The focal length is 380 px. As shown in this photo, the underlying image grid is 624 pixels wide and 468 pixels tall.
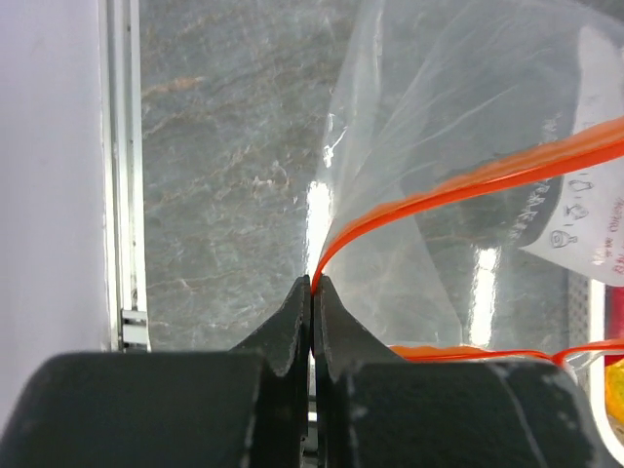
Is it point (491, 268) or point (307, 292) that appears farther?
point (491, 268)

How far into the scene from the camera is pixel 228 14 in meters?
0.369

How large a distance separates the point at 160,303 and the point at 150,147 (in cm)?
16.8

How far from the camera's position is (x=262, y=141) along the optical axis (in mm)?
382

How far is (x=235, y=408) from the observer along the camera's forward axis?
31 millimetres

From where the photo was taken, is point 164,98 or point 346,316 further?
point 164,98

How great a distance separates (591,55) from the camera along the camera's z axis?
13.04 inches

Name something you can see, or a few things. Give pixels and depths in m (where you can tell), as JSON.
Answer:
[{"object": "zipper strip", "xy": [469, 180]}, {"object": "bag", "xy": [458, 107], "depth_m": 0.357}]

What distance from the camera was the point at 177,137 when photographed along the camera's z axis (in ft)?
1.286

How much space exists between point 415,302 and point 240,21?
0.325 m

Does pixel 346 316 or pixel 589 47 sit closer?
pixel 346 316

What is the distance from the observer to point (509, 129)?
1.155 ft

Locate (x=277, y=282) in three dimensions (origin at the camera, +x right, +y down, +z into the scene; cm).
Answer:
(-4.2, 4.9, 40.0)

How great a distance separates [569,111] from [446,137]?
10.8 centimetres

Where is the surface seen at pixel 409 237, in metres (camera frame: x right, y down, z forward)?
(0.090, 0.002, 0.372)

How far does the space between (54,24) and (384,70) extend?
0.328 m

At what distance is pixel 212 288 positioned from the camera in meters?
0.410

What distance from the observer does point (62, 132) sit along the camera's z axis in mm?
392
